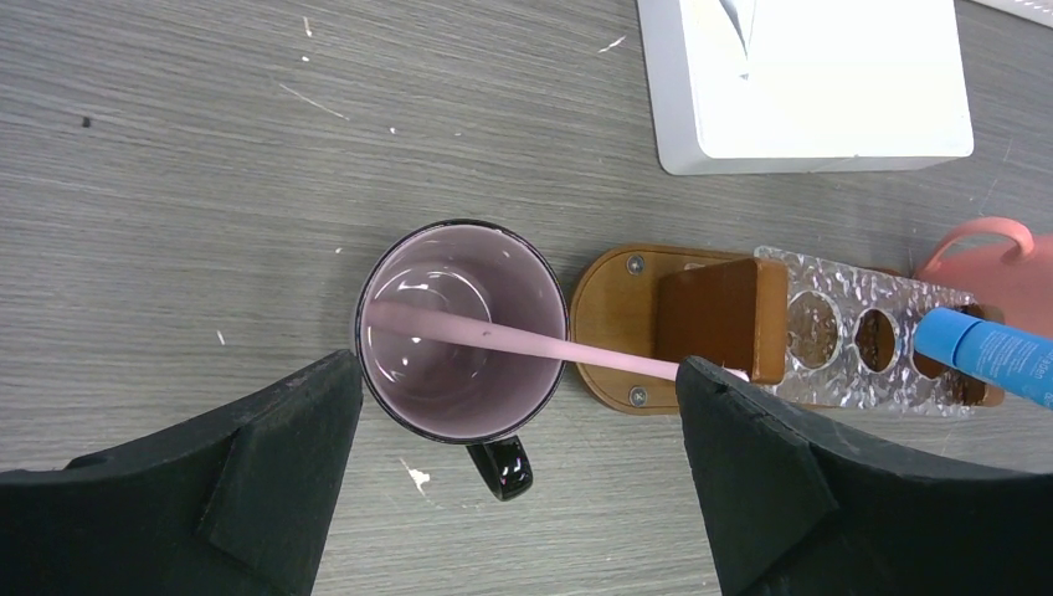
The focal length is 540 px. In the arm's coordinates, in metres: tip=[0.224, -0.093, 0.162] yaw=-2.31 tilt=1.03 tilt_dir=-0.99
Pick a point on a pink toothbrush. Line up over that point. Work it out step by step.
Pink toothbrush: at (411, 322)
Where the gripper would land: (419, 363)
Error right in the image ≈ -0.012 m
Error up in the image ≈ 0.019 m
Image right, in the arm's axes = (cos(yaw), sin(yaw)) = (cos(-2.31), sin(-2.31)) = (-0.674, -0.739)
Image up, in the arm's axes = (-sin(yaw), cos(yaw)) = (0.739, -0.674)
Move = error right · image right + error up · image up = -0.012 · (-0.674, -0.739) + 0.019 · (0.739, -0.674) = (0.022, -0.004) m
New position = tip + move = (0.224, -0.093) + (0.022, -0.004) = (0.246, -0.097) m
Distance to move = √(0.022² + (-0.004)²) = 0.022 m
Lined up before the move (within 0.02 m)? 0.022 ≥ 0.02, so no
